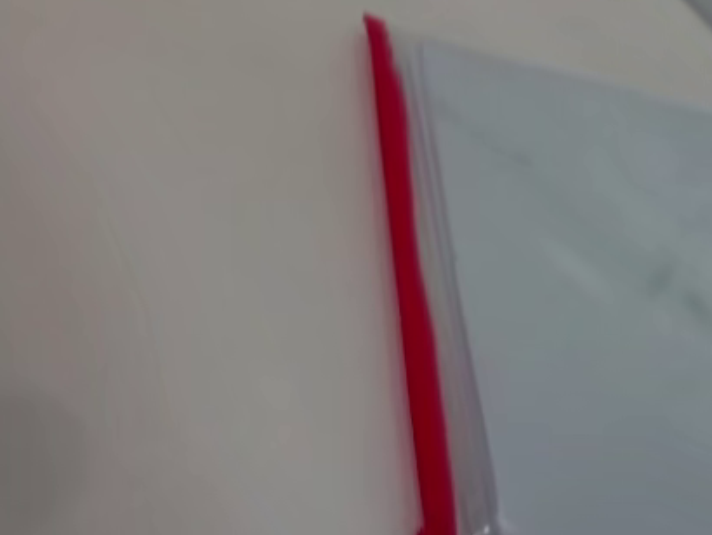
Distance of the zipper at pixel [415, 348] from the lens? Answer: approximately 11.6 in
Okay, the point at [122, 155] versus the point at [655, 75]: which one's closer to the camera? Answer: the point at [122, 155]
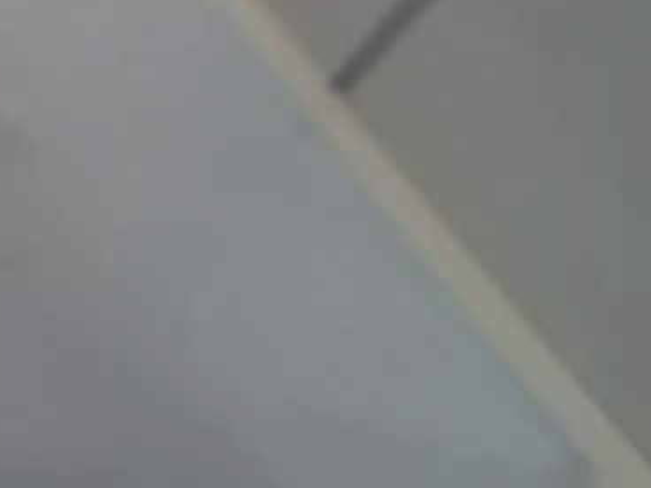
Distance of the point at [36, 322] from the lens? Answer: approximately 10.7 in
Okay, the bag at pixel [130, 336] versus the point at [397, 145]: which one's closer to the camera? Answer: the bag at pixel [130, 336]
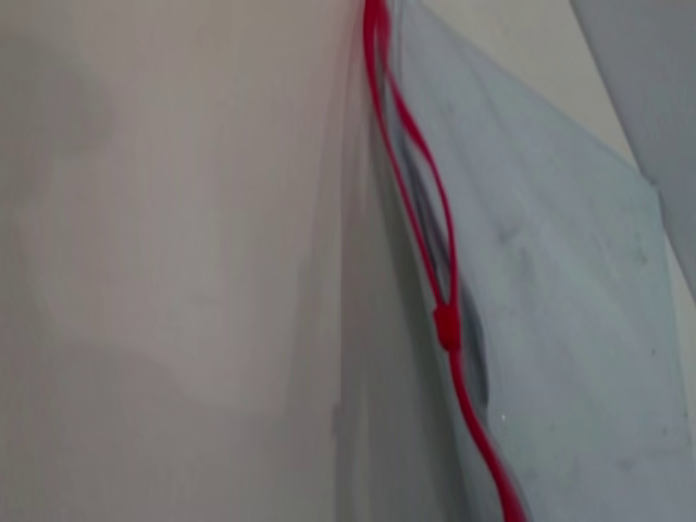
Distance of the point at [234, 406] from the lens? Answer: approximately 7.5 in
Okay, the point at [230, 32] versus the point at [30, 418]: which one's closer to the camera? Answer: the point at [30, 418]
